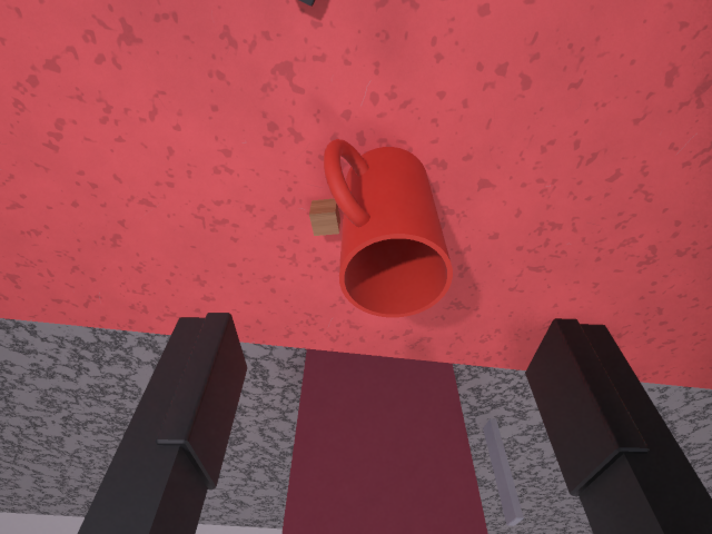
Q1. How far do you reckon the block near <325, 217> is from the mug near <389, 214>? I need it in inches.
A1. The distance of the block near <325, 217> from the mug near <389, 214> is about 3.8 in.

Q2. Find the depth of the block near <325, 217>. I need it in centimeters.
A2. From the viewpoint of this photo, the block near <325, 217> is 30.1 cm away.

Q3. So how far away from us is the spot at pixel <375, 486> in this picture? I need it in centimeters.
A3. The spot at pixel <375, 486> lies at roughly 147.4 cm from the camera.

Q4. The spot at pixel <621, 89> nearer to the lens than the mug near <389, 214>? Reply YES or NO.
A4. NO

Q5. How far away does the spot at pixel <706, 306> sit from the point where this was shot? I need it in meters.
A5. The distance from the camera to the spot at pixel <706, 306> is 0.390 m.

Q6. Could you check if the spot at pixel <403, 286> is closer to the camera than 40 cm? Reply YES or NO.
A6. YES

